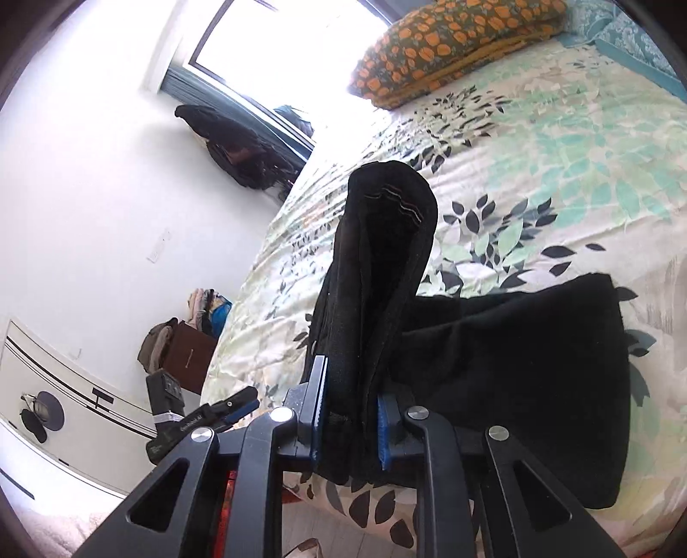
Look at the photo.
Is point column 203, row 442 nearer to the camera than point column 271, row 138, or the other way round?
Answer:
Point column 203, row 442 is the nearer one.
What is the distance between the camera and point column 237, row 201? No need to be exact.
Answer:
The camera is 2.36 meters from point column 237, row 201.
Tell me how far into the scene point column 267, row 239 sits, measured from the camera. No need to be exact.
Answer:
I'd say 1.05 meters.
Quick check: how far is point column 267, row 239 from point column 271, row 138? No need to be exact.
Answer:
Roughly 1.97 meters in a straight line.
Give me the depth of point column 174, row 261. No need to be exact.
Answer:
Depth: 1.85 meters.
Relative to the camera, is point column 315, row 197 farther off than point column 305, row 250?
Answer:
yep
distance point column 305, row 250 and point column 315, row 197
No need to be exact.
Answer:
Close to 0.31 meters.
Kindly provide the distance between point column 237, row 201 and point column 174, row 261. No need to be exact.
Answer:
Around 0.90 meters.
